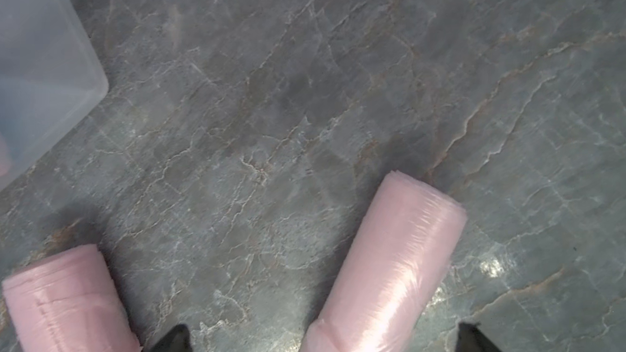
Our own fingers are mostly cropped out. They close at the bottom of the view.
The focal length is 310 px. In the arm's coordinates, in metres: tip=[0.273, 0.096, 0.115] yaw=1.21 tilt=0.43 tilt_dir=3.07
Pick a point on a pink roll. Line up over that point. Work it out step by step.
Pink roll: at (378, 296)
Going straight down, the gripper lands at: (341, 245)
Offset right in the picture ≈ 0.022 m
Offset up in the picture ≈ -0.012 m
Picture right, in the arm's axes = (cos(yaw), sin(yaw)) = (cos(1.21), sin(1.21)) = (0.353, 0.936)
Picture up, in the arm's axes = (-sin(yaw), cos(yaw)) = (-0.936, 0.353)
Move = offset right × picture right + offset up × picture up = 0.022 × (0.353, 0.936) + (-0.012) × (-0.936, 0.353) = (0.019, 0.016) m
Goal = tip + move = (0.273, 0.096) + (0.019, 0.016) = (0.292, 0.112) m
Length of the move = √(0.019² + 0.016²) = 0.025 m
Lined up before the move (within 0.02 m)? 0.025 ≥ 0.02, so no
